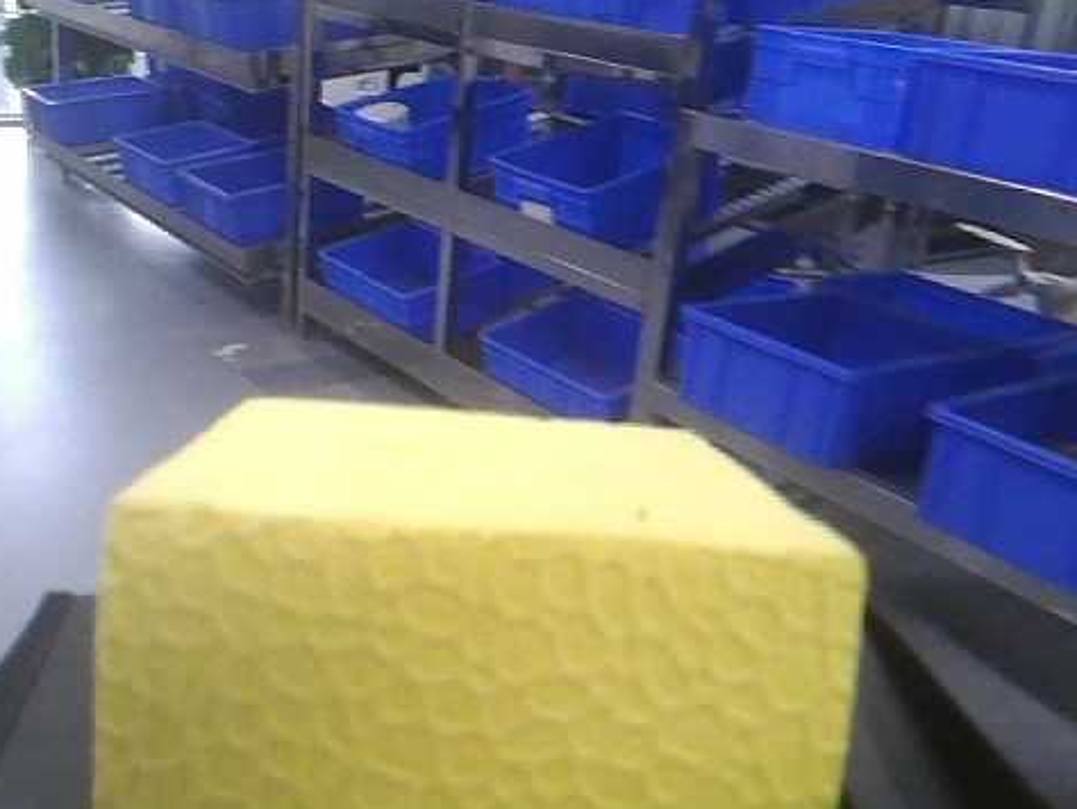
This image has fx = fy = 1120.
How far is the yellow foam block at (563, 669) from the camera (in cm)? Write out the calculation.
Actual size ~ 5.3 cm
Opposite edges: (96, 669), (855, 669)
Size in the image = 855 - 96 = 759 px
Depth = focal length * actual size / size in the image = 1120 * 5.3 / 759 = 7.8 cm
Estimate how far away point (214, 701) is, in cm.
7.8
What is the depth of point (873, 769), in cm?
8.6
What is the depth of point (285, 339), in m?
3.265
